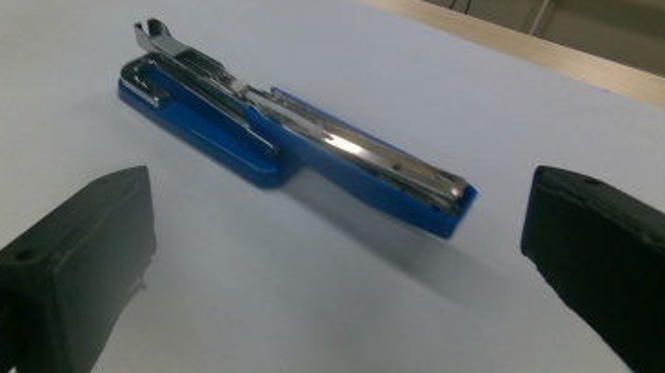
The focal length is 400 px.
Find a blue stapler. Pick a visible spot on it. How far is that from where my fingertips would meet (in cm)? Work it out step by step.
Where the fingertips would meet: pixel (332, 177), depth: about 11.2 cm
Blue stapler: pixel (251, 126), depth: about 20.1 cm
Ahead = object depth - fingertip depth = 20.1 - 11.2 = 8.9 cm
Right of the fingertips: about -3.4 cm
Down from the fingertips: about -2.0 cm
Distance = sqrt(ahead^2 + right^2 + down^2) = sqrt(8.9^2 + (-3.4)^2 + (-2.0)^2) = 9.7 cm
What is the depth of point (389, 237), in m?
0.182
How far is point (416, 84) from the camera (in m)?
0.275
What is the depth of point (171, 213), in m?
0.186
